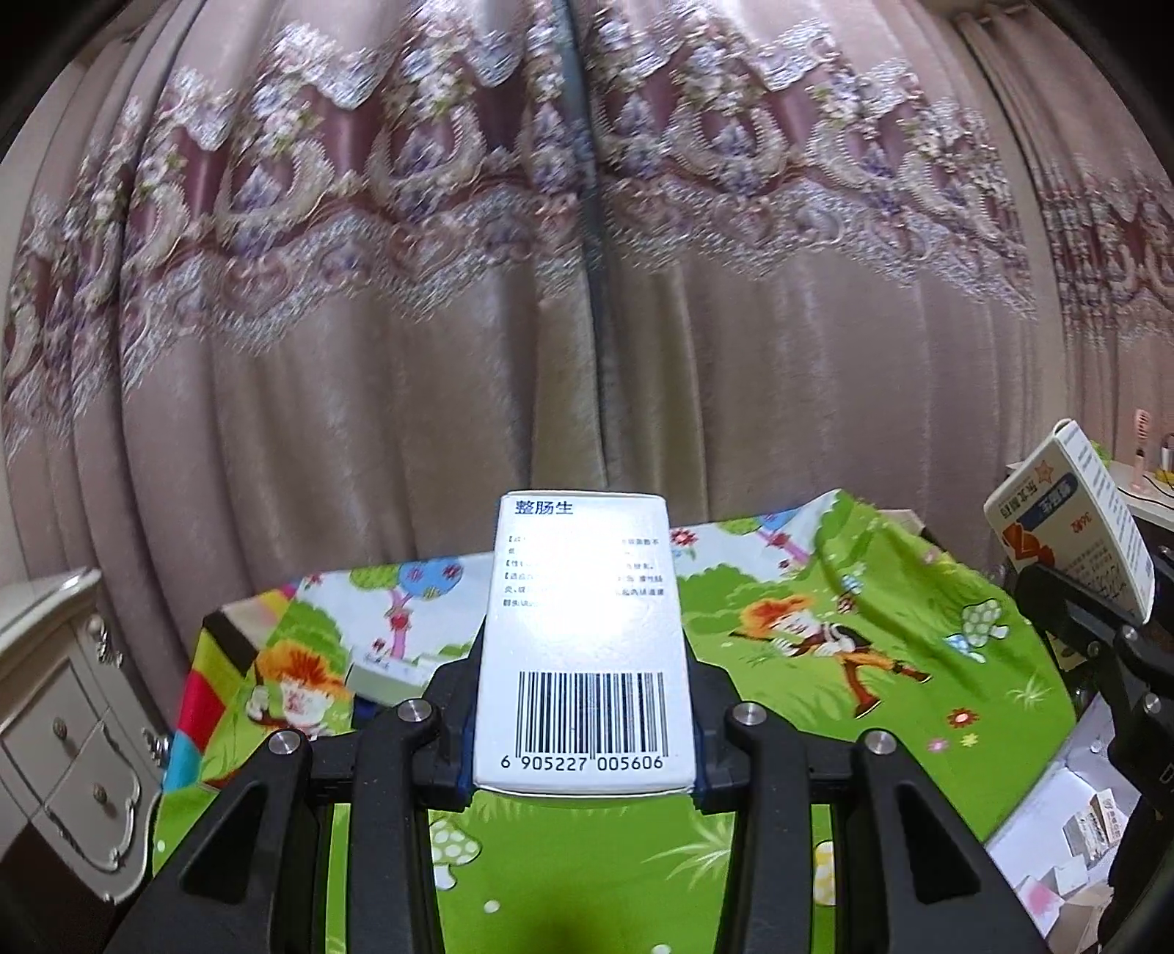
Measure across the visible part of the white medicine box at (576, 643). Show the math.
Physical size ≈ 3.9 cm
Edge pixels: (483, 642), (683, 646)
Apparent size = √((683 − 483)² + (646 − 642)²) = 200 px
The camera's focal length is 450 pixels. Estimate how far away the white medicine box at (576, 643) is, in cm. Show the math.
Distance = focal length × physical size ÷ apparent size = 450 × 3.9 ÷ 200 = 8.8 cm
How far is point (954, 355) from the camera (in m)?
0.64
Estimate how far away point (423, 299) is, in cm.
54.1
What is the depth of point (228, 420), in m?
0.50
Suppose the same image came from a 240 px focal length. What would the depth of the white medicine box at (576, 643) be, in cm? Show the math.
Distance = focal length × physical size ÷ apparent size = 240 × 3.9 ÷ 200 = 4.7 cm
